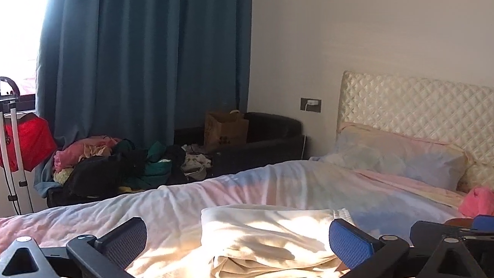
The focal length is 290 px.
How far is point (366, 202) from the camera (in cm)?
88.9
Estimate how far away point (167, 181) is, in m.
1.45
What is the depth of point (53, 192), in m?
1.23
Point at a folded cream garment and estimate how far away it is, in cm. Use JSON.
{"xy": [267, 241], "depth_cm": 56.6}
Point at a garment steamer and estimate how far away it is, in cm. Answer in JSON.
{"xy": [0, 132], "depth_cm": 93.8}
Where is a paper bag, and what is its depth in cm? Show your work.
Location: (227, 131)
Opposite edges: (204, 132), (248, 128)
Apparent span = sqrt((248 - 204)^2 + (132 - 128)^2) = 44 px
Actual span: about 32.0 cm
Depth = focal length * actual span / apparent span = 290 * 32.0 / 44 = 210.9 cm
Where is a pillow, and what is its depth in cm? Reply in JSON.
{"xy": [399, 161], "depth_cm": 108.9}
